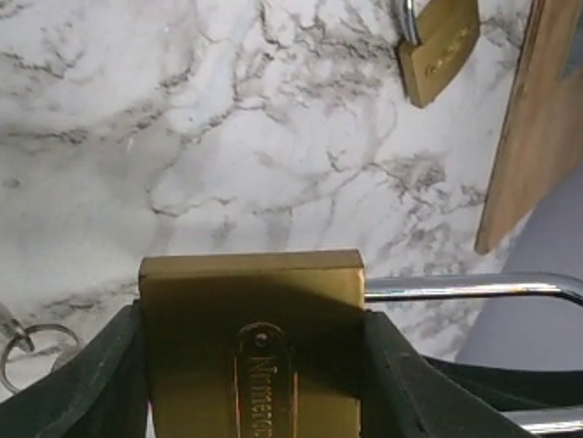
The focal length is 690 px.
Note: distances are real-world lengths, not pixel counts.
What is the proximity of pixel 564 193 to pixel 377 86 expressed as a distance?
48.9cm

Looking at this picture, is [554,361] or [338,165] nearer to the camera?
[338,165]

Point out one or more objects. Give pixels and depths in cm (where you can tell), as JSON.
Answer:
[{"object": "ring", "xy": [27, 330]}, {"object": "brass padlock", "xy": [251, 365], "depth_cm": 14.5}]

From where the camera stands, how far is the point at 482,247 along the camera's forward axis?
26.48 inches

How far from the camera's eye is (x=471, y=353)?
0.84m

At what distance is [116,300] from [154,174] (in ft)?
0.20

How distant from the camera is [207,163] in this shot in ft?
1.02

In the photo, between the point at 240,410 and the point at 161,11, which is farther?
the point at 161,11

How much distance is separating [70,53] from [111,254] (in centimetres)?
9.2

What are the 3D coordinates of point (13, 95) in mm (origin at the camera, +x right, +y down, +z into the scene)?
(-90, -40, 221)

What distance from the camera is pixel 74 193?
0.853 ft

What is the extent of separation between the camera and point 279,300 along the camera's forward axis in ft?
0.46

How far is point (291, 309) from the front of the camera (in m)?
0.14

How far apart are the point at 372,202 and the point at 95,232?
0.23 metres

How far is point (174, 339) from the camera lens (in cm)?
14.0

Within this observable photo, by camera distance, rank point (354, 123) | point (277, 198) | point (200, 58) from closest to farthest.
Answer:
point (200, 58)
point (277, 198)
point (354, 123)

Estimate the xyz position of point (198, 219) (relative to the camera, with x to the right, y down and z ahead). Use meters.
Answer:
(-0.044, 0.001, 0.325)

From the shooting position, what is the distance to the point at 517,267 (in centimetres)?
82.2
